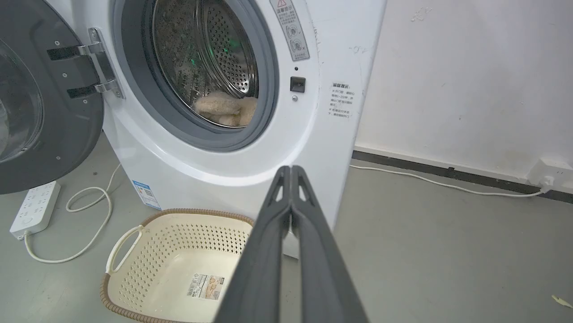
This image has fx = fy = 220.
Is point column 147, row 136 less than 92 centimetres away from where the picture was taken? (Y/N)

Y

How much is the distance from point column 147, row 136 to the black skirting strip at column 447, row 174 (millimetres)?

around 1037 millimetres

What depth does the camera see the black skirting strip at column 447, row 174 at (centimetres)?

around 86.2 centimetres

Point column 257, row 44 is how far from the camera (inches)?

around 13.1 inches

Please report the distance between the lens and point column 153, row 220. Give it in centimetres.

around 55.9 centimetres

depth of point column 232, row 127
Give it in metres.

around 0.555 metres

